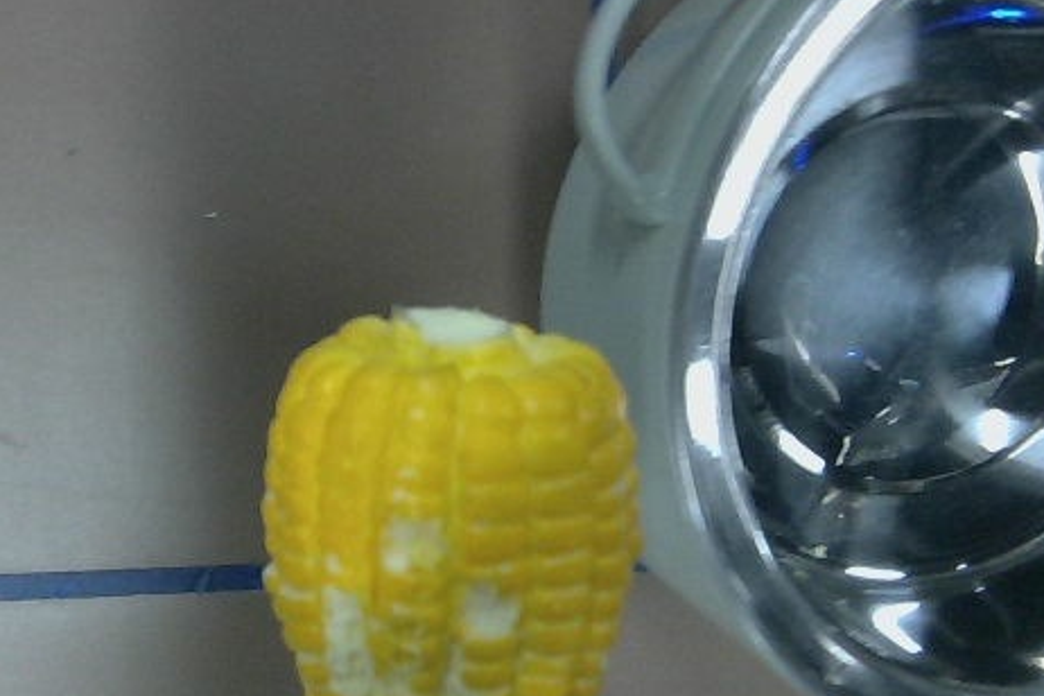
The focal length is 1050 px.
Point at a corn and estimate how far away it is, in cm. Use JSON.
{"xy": [450, 505], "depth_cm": 12.9}
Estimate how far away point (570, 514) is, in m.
0.133
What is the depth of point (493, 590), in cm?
13.2
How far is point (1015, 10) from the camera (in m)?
0.299
